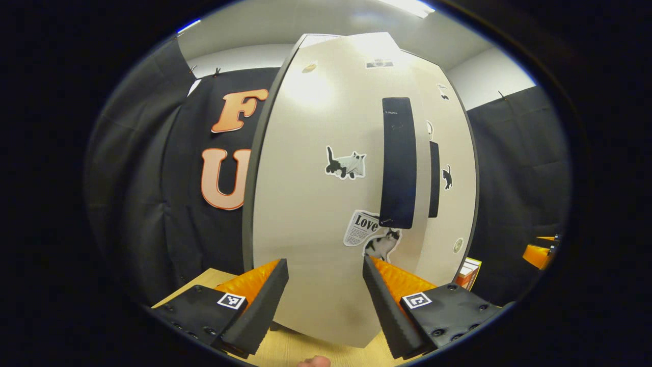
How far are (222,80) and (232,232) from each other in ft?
3.43

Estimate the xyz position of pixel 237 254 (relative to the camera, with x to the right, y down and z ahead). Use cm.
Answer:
(-44.1, 38.6, 66.2)

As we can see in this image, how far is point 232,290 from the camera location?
0.07m

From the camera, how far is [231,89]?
0.68 meters

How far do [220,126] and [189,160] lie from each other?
0.26 m

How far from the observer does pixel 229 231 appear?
2.160 feet

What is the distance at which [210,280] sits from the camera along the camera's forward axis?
46.4 centimetres

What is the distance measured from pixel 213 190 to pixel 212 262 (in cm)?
46.8

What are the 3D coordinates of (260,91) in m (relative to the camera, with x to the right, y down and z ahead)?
(-0.371, -0.612, 0.726)

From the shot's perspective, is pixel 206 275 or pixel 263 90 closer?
pixel 206 275

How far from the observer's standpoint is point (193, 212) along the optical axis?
0.62 meters

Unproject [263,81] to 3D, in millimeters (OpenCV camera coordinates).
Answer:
(-376, -711, 733)

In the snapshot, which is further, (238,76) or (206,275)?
(238,76)

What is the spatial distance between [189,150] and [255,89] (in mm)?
528

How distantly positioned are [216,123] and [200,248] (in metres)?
0.77

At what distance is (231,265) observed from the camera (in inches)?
25.79

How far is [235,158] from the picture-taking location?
665mm

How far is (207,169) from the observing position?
0.63 meters

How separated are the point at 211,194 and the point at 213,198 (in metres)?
0.02

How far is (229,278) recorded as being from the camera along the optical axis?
0.57 m
